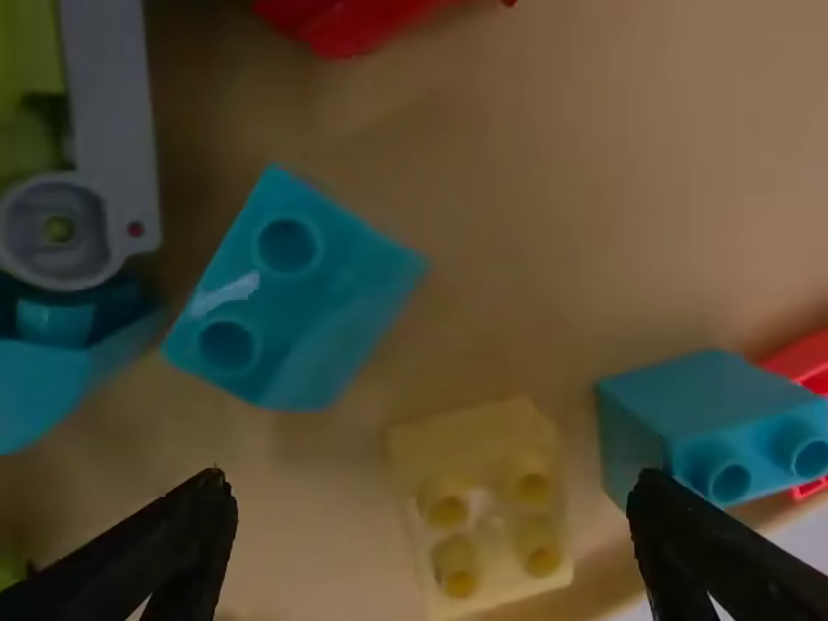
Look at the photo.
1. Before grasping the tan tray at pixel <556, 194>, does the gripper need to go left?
no
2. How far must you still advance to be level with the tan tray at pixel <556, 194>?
about 1.4 in
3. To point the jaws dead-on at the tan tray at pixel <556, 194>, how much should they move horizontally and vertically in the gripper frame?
right by 1.1 in, up by 1.9 in
